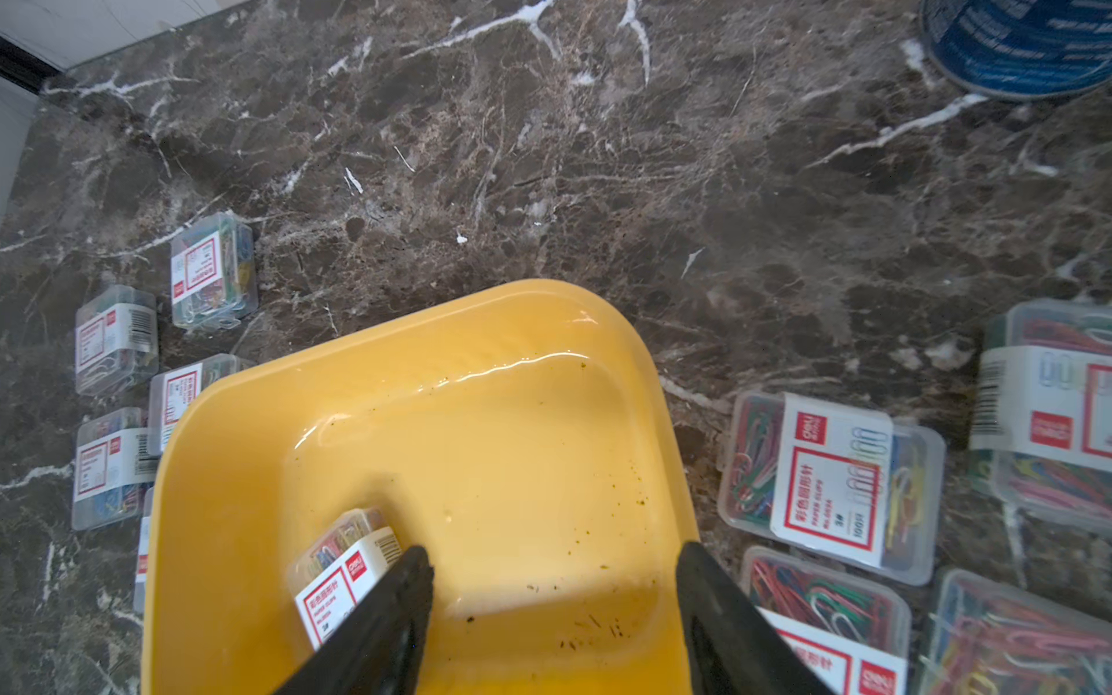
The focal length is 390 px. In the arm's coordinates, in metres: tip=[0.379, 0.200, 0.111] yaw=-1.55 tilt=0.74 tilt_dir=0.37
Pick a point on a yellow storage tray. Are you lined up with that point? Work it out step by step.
Yellow storage tray: at (480, 416)
Where the gripper would land if lowered vertically: (618, 506)
Gap right in the image ≈ -0.073 m
Gap up in the image ≈ 0.041 m
Image right, in the arm's axes = (cos(yaw), sin(yaw)) = (cos(-1.55), sin(-1.55)) = (0.021, -1.000)
Image up, in the arm's axes = (-sin(yaw), cos(yaw)) = (1.000, 0.021)
Move = gap right · image right + gap up · image up = -0.073 · (0.021, -1.000) + 0.041 · (1.000, 0.021) = (0.039, 0.074) m
Target = tip + move = (0.379, 0.200) + (0.039, 0.074) = (0.418, 0.274) m
Distance to move = √(0.039² + 0.074²) = 0.084 m
Lined up (within 0.02 m)? 0.084 ≥ 0.02, so no
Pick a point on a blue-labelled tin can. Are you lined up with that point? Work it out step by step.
Blue-labelled tin can: at (1013, 49)
Where the gripper would land if lowered vertically: (618, 506)
Gap right in the image ≈ 0.166 m
Gap up in the image ≈ 0.172 m
Image right, in the arm's axes = (cos(yaw), sin(yaw)) = (cos(-1.55), sin(-1.55)) = (0.021, -1.000)
Image up, in the arm's axes = (-sin(yaw), cos(yaw)) = (1.000, 0.021)
Move = gap right · image right + gap up · image up = 0.166 · (0.021, -1.000) + 0.172 · (1.000, 0.021) = (0.175, -0.162) m
Target = tip + move = (0.379, 0.200) + (0.175, -0.162) = (0.554, 0.038) m
Distance to move = √(0.175² + (-0.162)²) = 0.238 m
Lined up (within 0.02 m)? 0.238 ≥ 0.02, so no
